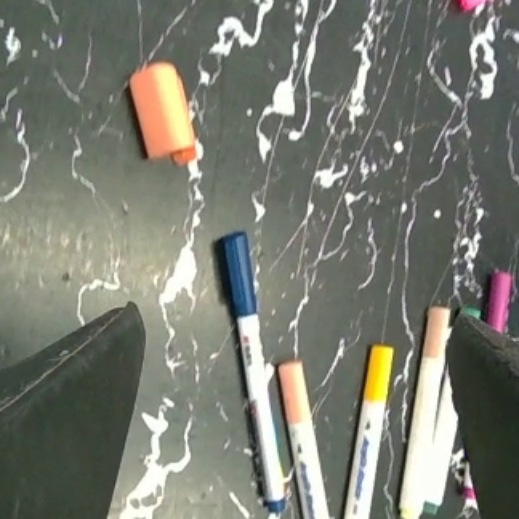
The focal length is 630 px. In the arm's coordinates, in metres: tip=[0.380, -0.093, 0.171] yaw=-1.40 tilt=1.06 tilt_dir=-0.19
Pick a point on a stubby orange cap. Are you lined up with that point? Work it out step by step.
Stubby orange cap: pixel (165, 114)
Where the gripper would land, going straight down: (109, 310)
Error right in the image: about 0.016 m
Error up in the image: about 0.088 m
Image right, in the arm's axes = (cos(yaw), sin(yaw)) = (cos(-1.40), sin(-1.40)) = (0.170, -0.985)
Image up, in the arm's axes = (-sin(yaw), cos(yaw)) = (0.985, 0.170)
Move = error right * image right + error up * image up = 0.016 * (0.170, -0.985) + 0.088 * (0.985, 0.170) = (0.089, -0.001) m
New position = tip + move = (0.380, -0.093) + (0.089, -0.001) = (0.469, -0.094) m
Length of the move = sqrt(0.089^2 + (-0.001)^2) = 0.089 m
Lined up (within 0.02 m)? 0.089 >= 0.02, so no
